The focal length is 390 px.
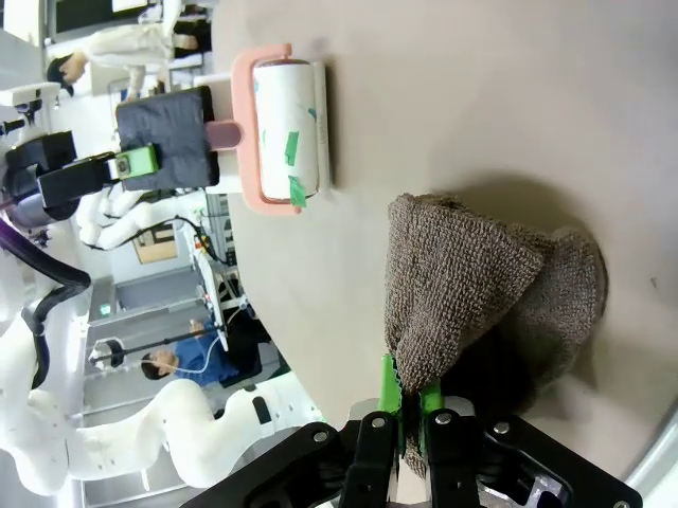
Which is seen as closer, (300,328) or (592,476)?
(592,476)

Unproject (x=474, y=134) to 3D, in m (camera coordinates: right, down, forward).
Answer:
(0.067, -0.062, 0.169)

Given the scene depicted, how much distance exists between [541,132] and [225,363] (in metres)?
2.562

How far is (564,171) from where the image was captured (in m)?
0.131

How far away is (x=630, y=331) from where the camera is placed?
11.5 centimetres

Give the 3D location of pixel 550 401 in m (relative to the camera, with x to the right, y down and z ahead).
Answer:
(0.104, 0.065, 0.158)

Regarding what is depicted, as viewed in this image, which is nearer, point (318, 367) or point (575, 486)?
point (575, 486)

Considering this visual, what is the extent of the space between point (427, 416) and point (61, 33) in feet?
19.604

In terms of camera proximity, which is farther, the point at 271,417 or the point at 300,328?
the point at 271,417

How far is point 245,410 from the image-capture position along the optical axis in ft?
2.278

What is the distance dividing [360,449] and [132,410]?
395.8 cm

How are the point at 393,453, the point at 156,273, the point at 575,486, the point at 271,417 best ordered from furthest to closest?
the point at 156,273
the point at 271,417
the point at 393,453
the point at 575,486

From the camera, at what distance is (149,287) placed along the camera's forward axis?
4767mm

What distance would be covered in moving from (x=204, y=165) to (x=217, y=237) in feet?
5.809

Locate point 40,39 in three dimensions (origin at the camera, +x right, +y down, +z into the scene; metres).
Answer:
(-3.827, -2.958, 3.342)

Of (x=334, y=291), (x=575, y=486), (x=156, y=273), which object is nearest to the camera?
(x=575, y=486)

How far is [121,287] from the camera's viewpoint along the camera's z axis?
479.2cm

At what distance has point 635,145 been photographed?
99mm

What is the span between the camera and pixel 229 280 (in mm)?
2351

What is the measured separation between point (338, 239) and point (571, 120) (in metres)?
0.229

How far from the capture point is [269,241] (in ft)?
1.731

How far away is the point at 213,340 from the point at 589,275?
8.097ft

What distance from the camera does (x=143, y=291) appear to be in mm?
4710
